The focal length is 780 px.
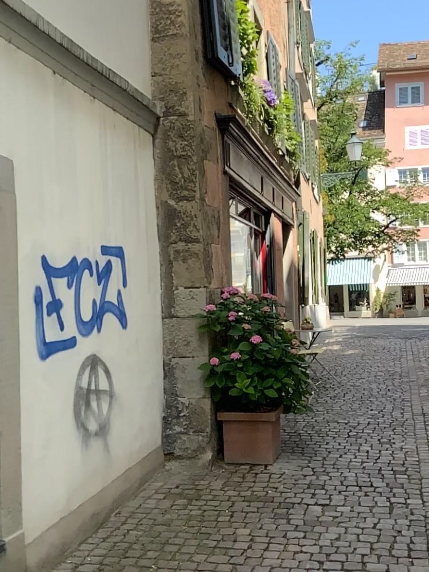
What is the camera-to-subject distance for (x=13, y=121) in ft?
12.3

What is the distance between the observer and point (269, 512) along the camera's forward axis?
187 inches

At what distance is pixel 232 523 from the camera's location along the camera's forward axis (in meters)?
4.57

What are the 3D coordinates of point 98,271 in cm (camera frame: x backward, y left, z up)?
(-473, 70, 9)

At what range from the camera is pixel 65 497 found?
164 inches

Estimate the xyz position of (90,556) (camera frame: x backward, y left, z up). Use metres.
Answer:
(-4.11, 0.65, -1.41)

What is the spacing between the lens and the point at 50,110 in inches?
165

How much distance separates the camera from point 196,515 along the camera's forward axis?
15.5 ft

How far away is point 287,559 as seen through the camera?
398 cm

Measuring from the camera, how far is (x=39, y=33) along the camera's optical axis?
13.4ft

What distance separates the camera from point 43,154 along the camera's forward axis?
407cm
